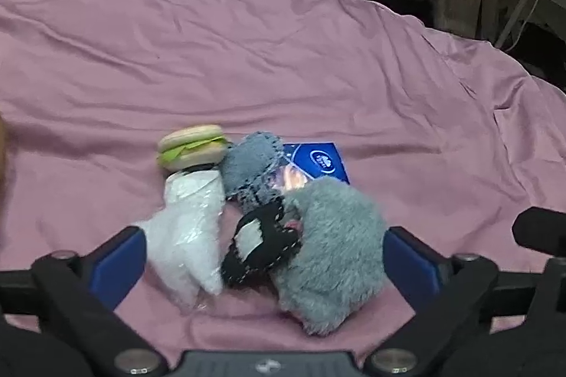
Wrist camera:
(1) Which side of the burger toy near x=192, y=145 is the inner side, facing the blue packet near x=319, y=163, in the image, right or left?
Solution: right
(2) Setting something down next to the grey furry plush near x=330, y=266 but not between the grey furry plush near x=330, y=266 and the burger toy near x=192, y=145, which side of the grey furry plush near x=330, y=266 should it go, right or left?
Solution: right
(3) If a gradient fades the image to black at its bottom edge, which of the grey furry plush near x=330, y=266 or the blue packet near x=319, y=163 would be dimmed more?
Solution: the grey furry plush
